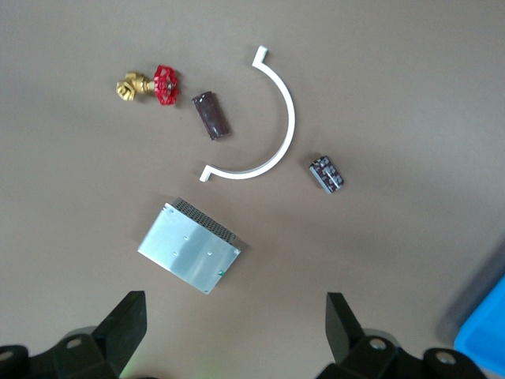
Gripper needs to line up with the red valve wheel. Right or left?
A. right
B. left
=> B
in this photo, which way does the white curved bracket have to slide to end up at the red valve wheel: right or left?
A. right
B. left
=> B
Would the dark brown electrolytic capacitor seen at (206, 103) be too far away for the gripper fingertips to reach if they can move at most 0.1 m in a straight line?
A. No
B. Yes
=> B
